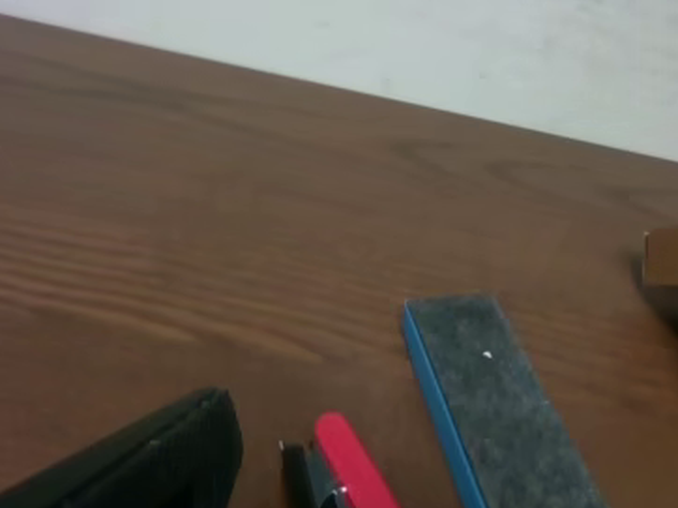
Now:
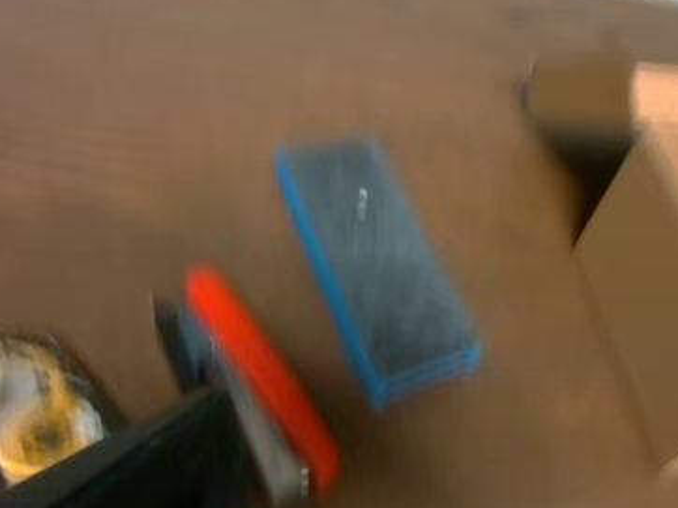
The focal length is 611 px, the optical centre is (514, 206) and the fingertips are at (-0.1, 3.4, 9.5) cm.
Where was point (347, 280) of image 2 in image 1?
[471, 436]
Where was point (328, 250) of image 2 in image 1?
[451, 404]
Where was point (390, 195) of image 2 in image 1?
[514, 350]
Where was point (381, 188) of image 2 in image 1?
[505, 341]
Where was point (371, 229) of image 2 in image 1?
[496, 383]
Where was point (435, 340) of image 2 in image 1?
out of view
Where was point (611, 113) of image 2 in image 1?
out of view
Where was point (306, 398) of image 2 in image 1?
out of view
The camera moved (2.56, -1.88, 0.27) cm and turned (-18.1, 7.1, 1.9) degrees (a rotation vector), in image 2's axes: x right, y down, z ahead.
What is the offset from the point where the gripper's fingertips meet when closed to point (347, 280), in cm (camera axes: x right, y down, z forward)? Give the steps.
Same point in image 1: (471, 436)
Lens distortion: small
Without the rotation = (471, 436) rotated by (18.1, -7.1, -1.9) degrees = (403, 237)
Shift in x = 403 - 347 = 56 px
Pixels from centre = 403 - 514 = -111 px
Depth = (focal length × move right - pixels from centre × move ahead) / shift = (611 × 2.56 - (-111) × 0.27) / 56 = (1564.16 - (-29.97)) / 56 = 1594.13 / 56 = 28.5 cm
Right of the camera = (x - centre x) × depth / focal length = (347 - 514) × 28.5 / 611 = -7.8 cm
Down from the camera = (y - centre y) × depth / focal length = (280 - 206) × 28.5 / 611 = 3.5 cm
From the fingertips = (right, down, depth) - fingertips = (-7.8, 3.5, 28.5) - (-0.1, 3.4, 9.5) = (-7.7, 0.1, 19.0) cm
Between the fingers? no
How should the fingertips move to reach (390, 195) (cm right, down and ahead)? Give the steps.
Same point in image 1: (514, 350)
Lens distortion: small
Without the rotation = (514, 350) rotated by (18.1, -7.1, -1.9) degrees = (440, 156)
Shift in x = 440 - 390 = 50 px
Pixels from centre = 440 - 514 = -74 px
Depth = (focal length × move right - pixels from centre × move ahead) / shift = (611 × 2.56 - (-74) × 0.27) / 50 = (1564.16 - (-19.98)) / 50 = 1584.14 / 50 = 31.7 cm
Right of the camera = (x - centre x) × depth / focal length = (390 - 514) × 31.7 / 611 = -6.4 cm
Down from the camera = (y - centre y) × depth / focal length = (195 - 206) × 31.7 / 611 = -0.6 cm
From the fingertips = (right, down, depth) - fingertips = (-6.4, -0.6, 31.7) - (-0.1, 3.4, 9.5) = (-6.3, -4.0, 22.2) cm
Between the fingers? no
